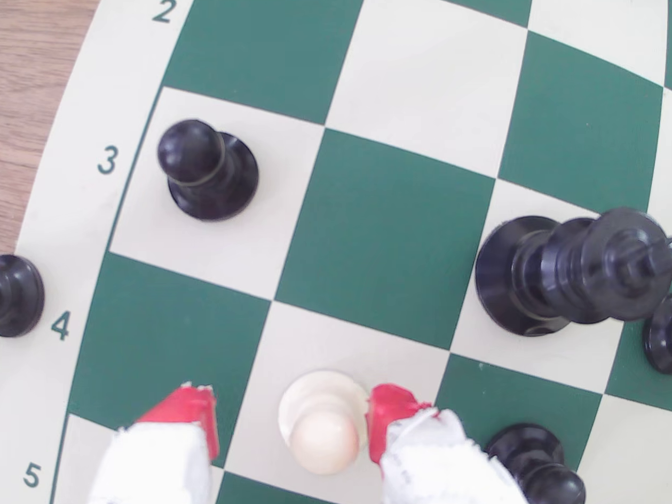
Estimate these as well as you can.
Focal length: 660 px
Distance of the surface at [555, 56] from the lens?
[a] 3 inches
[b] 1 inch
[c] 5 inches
[c] 5 inches
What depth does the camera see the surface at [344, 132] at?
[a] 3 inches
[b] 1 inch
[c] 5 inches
[c] 5 inches
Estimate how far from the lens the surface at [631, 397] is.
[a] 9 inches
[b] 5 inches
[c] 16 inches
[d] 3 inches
[b] 5 inches
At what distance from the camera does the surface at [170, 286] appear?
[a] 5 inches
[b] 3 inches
[a] 5 inches
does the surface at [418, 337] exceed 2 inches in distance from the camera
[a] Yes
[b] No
[a] Yes
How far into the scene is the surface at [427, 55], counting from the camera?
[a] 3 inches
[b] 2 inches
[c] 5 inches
[c] 5 inches
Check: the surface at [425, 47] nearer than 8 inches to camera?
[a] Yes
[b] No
[a] Yes
